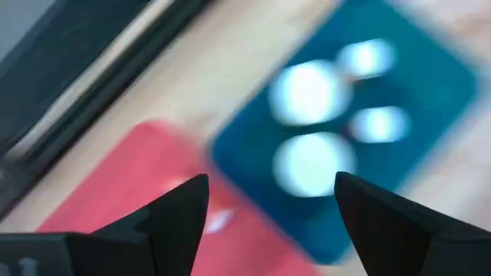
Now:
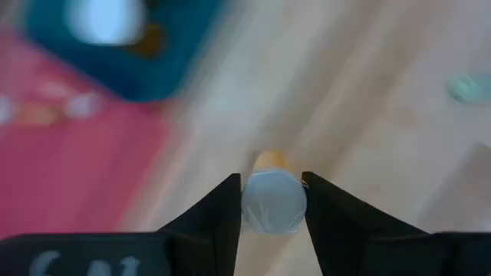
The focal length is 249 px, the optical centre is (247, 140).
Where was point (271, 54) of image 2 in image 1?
[436, 207]
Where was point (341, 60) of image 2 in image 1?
out of view
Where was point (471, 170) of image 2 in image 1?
out of view
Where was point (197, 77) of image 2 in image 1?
hidden
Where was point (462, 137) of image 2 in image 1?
out of view
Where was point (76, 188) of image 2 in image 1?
out of view
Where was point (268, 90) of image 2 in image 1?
hidden
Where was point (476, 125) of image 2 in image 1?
out of view
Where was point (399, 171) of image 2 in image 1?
out of view
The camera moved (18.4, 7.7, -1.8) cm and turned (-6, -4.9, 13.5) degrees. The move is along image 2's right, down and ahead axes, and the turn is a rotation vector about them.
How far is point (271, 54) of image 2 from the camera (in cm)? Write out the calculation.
In image 1: (436, 207)
Lens distortion: small
Corrected for the turn = (436, 207) rotated by (6, 4.9, -13.5) degrees = (477, 133)
Shift in x = 477 - 271 = 206 px
Pixels from centre = 477 - 247 = 230 px
Depth = (focal length * move right - pixels from centre * move ahead) / shift = (249 * 18.4 - 230 * (-1.8)) / 206 = (4581.6 - (-414)) / 206 = 4995.6 / 206 = 24.3 cm
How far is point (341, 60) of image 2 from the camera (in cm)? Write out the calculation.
In image 1: out of view, so can't triangulate
Depth by eye ≈ 23.2 cm
